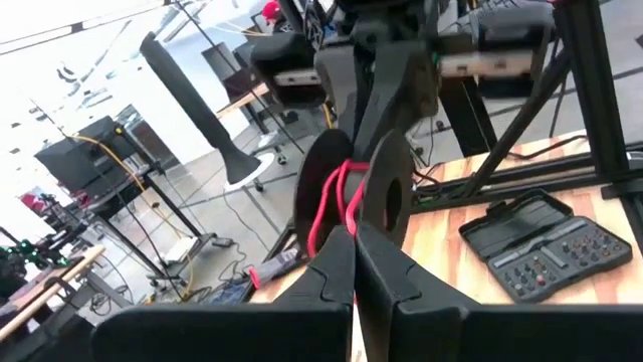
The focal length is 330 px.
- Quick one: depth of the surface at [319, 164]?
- 16cm
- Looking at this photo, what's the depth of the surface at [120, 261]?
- 363cm
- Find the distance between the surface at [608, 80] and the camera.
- 44cm
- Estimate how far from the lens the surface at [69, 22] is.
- 331cm
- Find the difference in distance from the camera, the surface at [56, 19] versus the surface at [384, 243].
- 315cm
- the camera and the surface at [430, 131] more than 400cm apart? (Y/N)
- N
